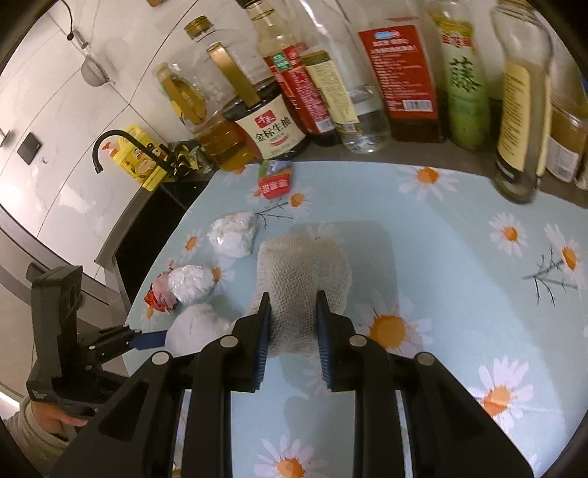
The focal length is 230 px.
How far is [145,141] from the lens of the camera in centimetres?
59.9

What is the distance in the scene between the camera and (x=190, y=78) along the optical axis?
252 millimetres

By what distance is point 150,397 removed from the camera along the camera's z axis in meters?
0.045

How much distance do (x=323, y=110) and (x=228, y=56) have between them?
0.450ft

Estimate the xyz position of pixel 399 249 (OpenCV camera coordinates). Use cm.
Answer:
(8.8, 0.5, 17.0)

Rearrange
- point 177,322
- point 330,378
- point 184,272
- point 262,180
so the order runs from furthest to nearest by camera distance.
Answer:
point 262,180, point 184,272, point 177,322, point 330,378

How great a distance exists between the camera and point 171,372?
61mm

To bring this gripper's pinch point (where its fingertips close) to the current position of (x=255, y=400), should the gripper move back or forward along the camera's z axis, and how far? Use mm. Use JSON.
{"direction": "forward", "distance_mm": 27}

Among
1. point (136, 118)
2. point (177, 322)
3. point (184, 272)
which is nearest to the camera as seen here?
point (177, 322)

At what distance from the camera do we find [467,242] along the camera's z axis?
14.0 cm

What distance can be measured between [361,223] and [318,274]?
0.326 feet

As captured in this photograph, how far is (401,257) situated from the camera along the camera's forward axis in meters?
0.166

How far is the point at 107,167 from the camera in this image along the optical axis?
0.568 m

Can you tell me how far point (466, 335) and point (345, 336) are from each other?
104 millimetres

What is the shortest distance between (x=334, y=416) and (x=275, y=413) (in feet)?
0.161

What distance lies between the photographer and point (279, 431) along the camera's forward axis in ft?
0.435

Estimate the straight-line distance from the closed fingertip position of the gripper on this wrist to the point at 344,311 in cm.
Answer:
5.7

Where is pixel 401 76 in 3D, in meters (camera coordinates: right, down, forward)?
(0.107, -0.164, 0.155)

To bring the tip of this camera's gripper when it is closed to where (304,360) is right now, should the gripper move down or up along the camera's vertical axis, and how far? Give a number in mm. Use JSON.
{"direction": "down", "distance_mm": 54}

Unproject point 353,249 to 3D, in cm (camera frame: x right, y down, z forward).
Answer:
(5.4, 0.5, 19.2)

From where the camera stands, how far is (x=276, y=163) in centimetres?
29.3

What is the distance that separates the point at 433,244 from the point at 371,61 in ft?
0.600

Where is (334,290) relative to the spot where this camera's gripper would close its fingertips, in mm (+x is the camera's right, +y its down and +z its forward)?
(25, -9, 0)

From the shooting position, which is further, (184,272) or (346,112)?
(184,272)

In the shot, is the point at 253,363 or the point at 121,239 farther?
the point at 121,239

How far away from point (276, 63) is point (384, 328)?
0.932ft

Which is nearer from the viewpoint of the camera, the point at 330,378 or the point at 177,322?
the point at 330,378
